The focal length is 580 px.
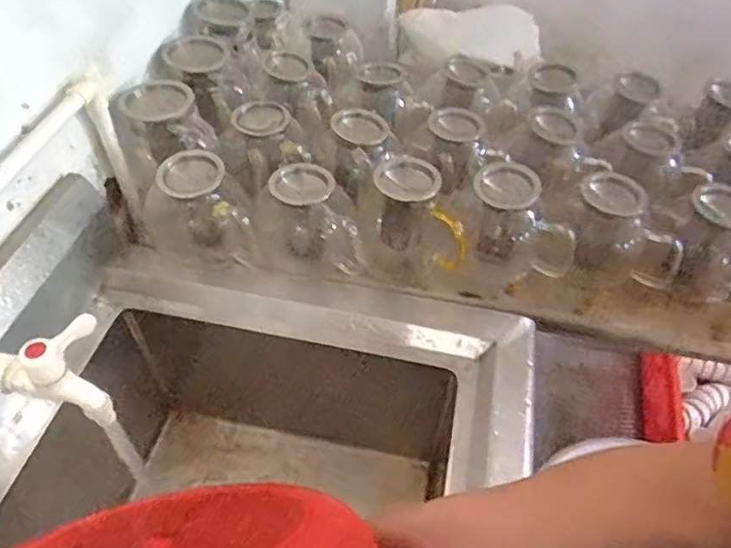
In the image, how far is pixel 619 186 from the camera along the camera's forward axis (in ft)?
2.49

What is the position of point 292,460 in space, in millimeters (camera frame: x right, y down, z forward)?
(-117, 301, 938)

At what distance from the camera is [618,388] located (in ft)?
4.11

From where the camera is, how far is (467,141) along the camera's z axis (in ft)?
2.74

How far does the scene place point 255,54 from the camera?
3.167 feet

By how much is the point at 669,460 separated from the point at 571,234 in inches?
15.54

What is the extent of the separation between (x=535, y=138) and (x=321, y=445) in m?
0.58

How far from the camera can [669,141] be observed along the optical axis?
86.4 centimetres

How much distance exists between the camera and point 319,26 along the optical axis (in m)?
1.02

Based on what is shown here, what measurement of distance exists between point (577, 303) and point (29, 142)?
0.71 m

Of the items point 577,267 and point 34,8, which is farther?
point 577,267

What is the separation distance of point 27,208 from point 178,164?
17.8 cm

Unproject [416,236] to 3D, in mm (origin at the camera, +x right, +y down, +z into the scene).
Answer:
(67, -49, 753)

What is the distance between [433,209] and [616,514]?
38.8cm

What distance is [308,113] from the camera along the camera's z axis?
92.2 centimetres

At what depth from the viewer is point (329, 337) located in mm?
741

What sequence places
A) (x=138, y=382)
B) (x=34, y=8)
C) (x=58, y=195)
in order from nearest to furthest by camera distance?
(x=34, y=8)
(x=58, y=195)
(x=138, y=382)

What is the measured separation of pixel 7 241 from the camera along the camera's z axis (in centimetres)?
65.8

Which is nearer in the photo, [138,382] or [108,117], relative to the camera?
[108,117]

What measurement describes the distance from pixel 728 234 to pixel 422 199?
1.315 ft

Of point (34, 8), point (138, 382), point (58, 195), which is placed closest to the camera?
point (34, 8)

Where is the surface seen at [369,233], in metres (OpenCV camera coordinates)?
(0.006, -0.055, 0.794)

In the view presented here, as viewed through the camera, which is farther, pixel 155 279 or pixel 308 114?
pixel 308 114
